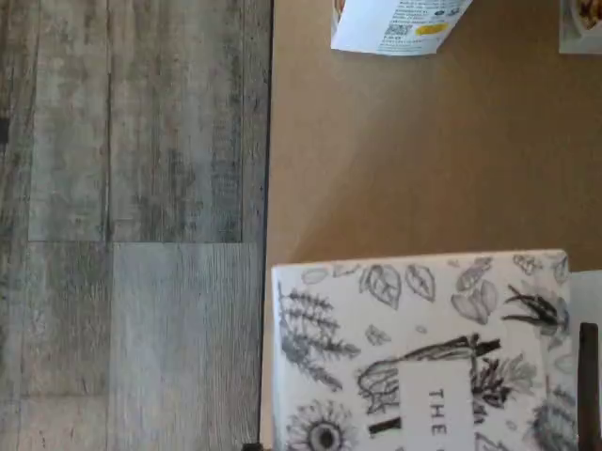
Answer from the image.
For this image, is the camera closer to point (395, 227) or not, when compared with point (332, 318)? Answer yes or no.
no
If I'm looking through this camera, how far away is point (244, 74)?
~0.381 m
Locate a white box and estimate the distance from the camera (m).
(423, 353), 0.117 m
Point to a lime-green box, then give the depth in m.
I don't see any lime-green box in this image.
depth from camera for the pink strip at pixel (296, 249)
This image doesn't seem to have a pink strip in it.
